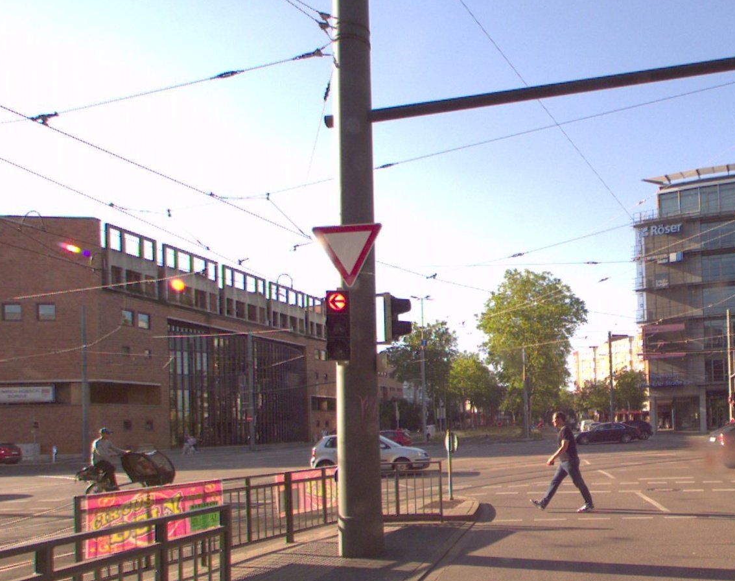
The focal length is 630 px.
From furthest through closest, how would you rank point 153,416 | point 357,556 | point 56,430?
point 153,416, point 56,430, point 357,556

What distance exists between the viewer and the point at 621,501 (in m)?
10.7

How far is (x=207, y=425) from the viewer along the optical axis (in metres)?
70.9

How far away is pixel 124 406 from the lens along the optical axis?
64.3 m

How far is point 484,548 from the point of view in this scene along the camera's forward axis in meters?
7.33

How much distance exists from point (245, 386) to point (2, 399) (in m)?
18.1

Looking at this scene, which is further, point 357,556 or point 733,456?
point 733,456

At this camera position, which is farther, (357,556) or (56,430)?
(56,430)

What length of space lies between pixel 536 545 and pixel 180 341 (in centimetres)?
6699

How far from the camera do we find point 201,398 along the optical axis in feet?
234

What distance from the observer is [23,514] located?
52.0ft

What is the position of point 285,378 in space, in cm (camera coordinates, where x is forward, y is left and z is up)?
(8141, 896, -1051)

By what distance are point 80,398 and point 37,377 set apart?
9700 millimetres

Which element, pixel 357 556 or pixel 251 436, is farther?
pixel 251 436

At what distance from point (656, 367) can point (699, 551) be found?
5661cm

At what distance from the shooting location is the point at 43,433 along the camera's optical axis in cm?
6219

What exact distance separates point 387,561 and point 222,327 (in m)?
72.1

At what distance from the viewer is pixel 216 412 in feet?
236

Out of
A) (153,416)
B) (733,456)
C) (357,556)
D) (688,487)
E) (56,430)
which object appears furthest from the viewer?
(153,416)

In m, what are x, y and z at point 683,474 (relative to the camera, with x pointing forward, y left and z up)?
(15.39, -8.57, -4.79)

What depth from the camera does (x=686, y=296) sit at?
189 feet

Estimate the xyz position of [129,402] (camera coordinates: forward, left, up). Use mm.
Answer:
(68258, 21090, -10878)

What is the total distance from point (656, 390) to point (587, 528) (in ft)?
184
